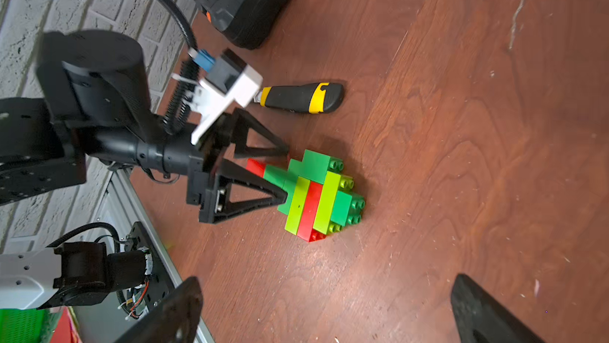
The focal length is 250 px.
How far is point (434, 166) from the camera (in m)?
0.257
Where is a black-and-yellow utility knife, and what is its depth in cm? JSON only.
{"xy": [314, 98], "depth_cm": 32.9}
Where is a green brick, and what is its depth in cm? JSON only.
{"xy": [301, 184], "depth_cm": 30.0}
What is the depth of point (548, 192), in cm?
20.8
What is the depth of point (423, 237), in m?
0.252
